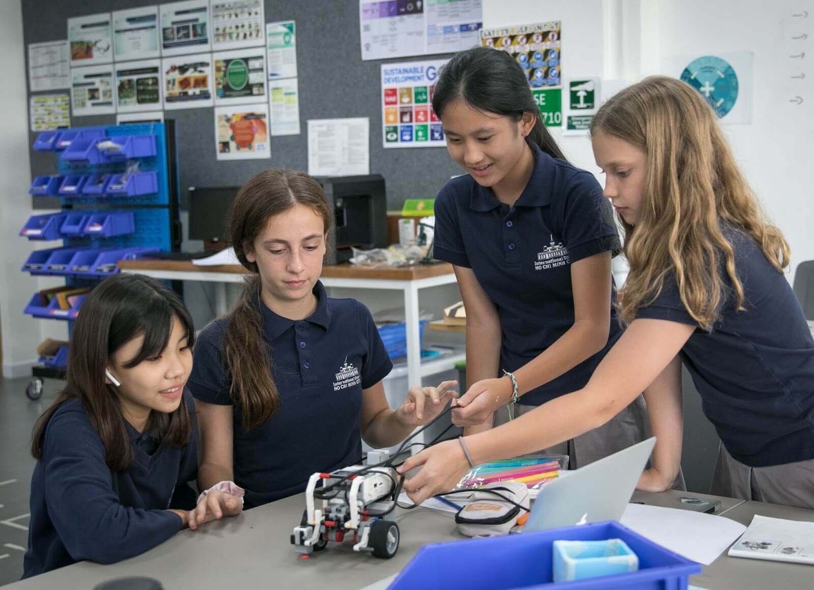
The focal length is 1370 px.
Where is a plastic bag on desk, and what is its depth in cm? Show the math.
Position in the image: (517, 471)
Opposite edges: (461, 478), (568, 464)
Apparent span = √((568 - 461)² + (478 - 464)²) = 108 px
Actual span ≈ 21.6 cm
Depth = focal length · actual span / apparent span = 1370 · 21.6 / 108 = 274.0 cm
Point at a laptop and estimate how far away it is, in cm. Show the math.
Position in the image: (591, 490)
Opposite edges: (523, 529), (655, 444)
Apparent span = √((655 - 523)² + (529 - 444)²) = 157 px
Actual span ≈ 25.8 cm
Depth = focal length · actual span / apparent span = 1370 · 25.8 / 157 = 225.1 cm
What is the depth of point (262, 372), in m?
2.861
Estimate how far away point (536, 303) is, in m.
2.981
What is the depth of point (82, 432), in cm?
263.7
